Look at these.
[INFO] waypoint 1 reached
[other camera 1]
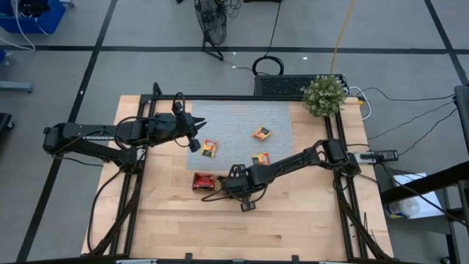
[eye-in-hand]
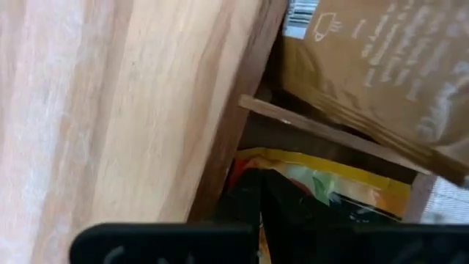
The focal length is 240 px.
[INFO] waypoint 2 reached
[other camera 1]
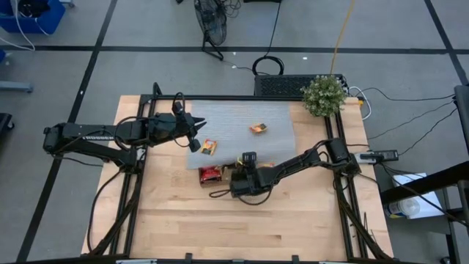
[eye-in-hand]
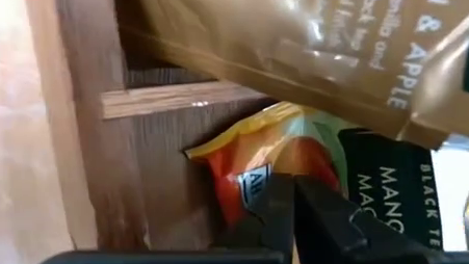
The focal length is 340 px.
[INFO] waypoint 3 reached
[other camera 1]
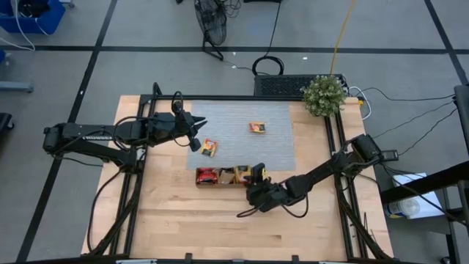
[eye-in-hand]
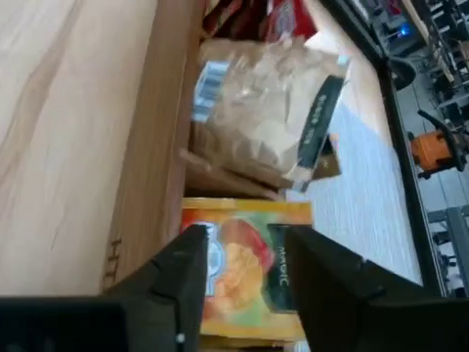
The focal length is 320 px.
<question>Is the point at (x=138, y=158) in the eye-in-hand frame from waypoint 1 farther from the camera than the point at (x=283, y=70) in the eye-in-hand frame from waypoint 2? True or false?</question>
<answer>true</answer>
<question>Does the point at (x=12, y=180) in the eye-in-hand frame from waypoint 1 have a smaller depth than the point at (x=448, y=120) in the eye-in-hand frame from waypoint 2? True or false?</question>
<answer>false</answer>
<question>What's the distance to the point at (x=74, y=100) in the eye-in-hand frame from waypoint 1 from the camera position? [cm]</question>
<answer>11.3 cm</answer>
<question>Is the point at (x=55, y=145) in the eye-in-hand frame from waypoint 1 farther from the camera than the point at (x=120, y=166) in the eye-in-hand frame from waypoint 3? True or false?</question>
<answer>false</answer>
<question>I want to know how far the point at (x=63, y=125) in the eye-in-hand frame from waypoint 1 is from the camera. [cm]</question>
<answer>11.4 cm</answer>
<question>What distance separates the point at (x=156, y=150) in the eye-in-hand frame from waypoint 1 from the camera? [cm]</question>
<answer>11.7 cm</answer>
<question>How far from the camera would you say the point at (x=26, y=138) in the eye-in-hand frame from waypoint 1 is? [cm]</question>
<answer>11.3 cm</answer>
